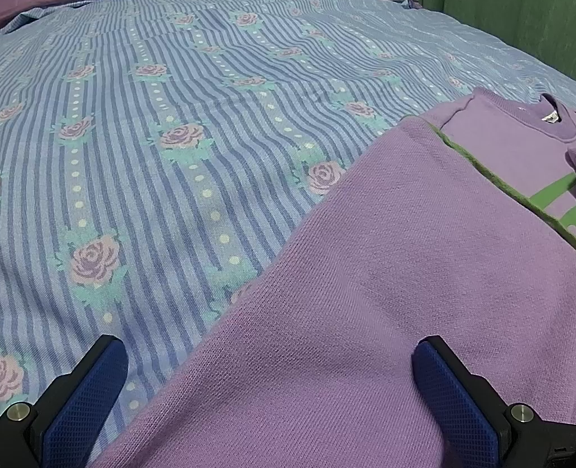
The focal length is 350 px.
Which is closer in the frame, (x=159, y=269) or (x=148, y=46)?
(x=159, y=269)

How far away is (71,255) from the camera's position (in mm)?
160

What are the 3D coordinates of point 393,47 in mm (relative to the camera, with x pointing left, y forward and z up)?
(-165, 453, 284)

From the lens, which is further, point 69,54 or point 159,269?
point 69,54

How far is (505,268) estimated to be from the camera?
15.8 centimetres

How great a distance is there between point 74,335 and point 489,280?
20.7 cm

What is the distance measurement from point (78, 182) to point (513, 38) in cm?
235.7

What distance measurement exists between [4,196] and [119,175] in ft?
0.31

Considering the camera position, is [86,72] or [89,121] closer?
[89,121]

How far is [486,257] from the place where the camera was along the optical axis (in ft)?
0.54

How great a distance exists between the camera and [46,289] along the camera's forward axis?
146mm

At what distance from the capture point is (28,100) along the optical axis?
270 mm

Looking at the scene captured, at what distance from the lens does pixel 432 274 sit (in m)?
0.16

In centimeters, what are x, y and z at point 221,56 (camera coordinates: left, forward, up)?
(7.5, 35.3, 20.5)

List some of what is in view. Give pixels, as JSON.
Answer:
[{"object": "lilac sweater", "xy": [378, 299]}]

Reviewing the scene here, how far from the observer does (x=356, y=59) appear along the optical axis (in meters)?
0.39

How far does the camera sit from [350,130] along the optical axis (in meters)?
0.26

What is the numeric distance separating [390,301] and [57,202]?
203 millimetres
